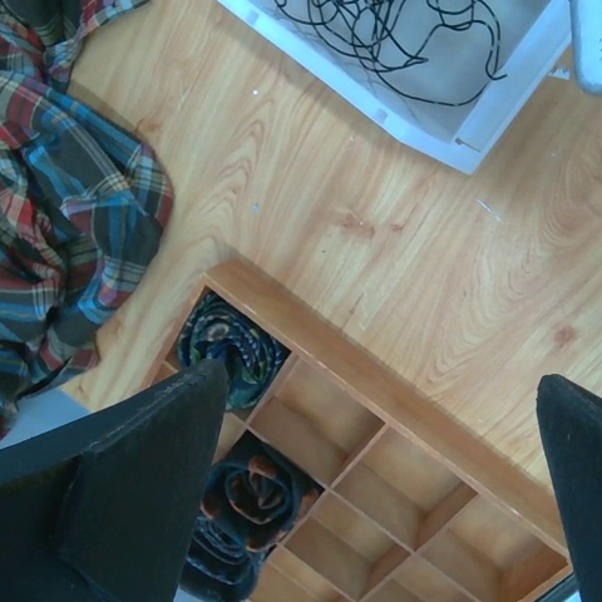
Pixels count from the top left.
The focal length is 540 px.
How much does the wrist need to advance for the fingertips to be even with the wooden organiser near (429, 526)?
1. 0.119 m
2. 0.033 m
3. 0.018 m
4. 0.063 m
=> 4.
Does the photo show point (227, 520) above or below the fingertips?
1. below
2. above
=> 1.
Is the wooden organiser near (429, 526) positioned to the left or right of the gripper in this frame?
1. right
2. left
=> 1.
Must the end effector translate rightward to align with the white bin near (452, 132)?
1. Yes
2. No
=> 1.
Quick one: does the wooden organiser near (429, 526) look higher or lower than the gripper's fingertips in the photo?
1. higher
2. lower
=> 2.
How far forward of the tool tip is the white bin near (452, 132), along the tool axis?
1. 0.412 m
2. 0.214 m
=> 2.
